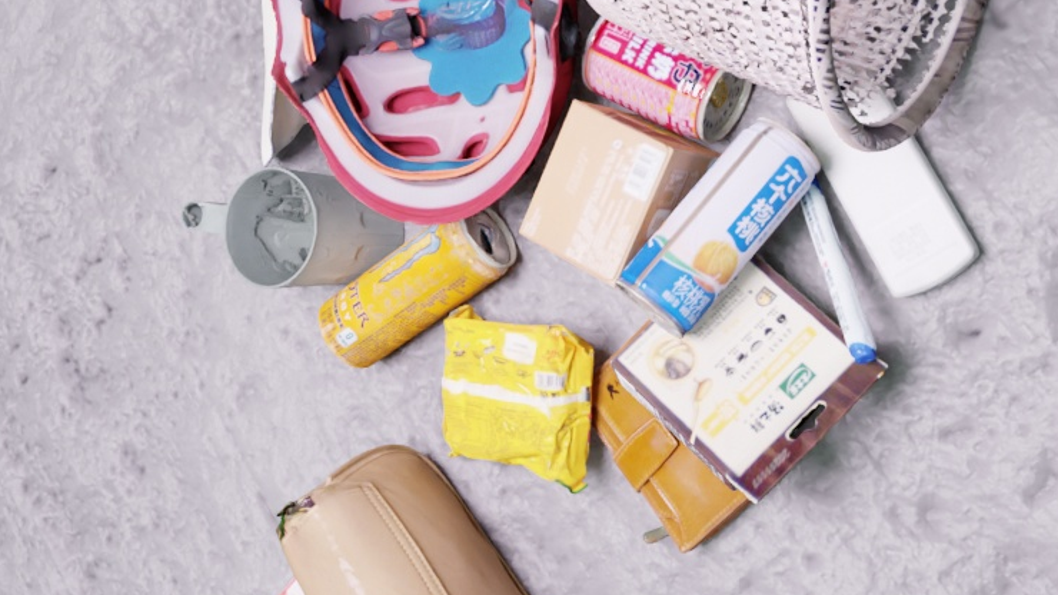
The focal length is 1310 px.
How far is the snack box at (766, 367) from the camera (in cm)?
79.3
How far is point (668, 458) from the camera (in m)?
0.831
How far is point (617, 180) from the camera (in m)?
0.797
